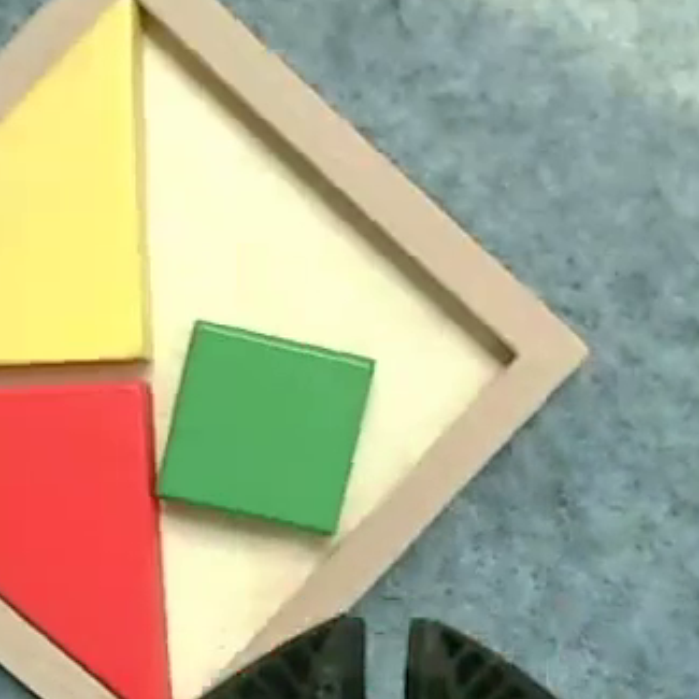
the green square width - 3.5 cm
